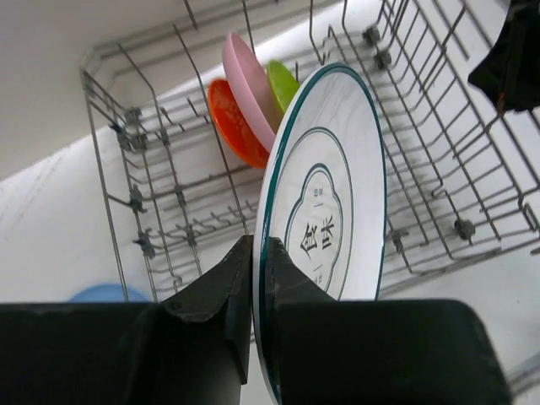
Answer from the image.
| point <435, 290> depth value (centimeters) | 52 |
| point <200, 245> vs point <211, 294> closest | point <211, 294> |
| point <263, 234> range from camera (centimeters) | 12 |
